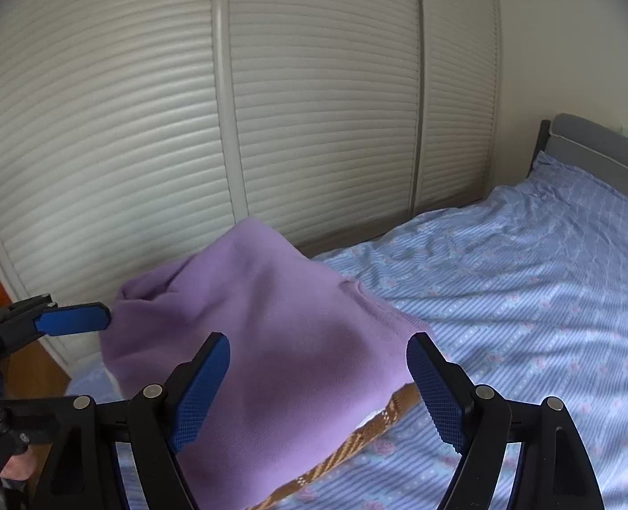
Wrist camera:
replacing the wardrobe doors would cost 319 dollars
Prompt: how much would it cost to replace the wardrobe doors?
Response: 319 dollars

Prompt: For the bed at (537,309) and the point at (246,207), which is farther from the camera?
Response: the point at (246,207)

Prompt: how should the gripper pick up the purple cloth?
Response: pinch a fold of the fabric gently and lift it slowly so it doesn't snag or slip.

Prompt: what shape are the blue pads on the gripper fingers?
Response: they're long and narrow with rounded tips.

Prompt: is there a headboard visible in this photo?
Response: yes, there's a grey one over on the right.

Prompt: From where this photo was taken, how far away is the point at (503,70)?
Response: approx. 1.200 m

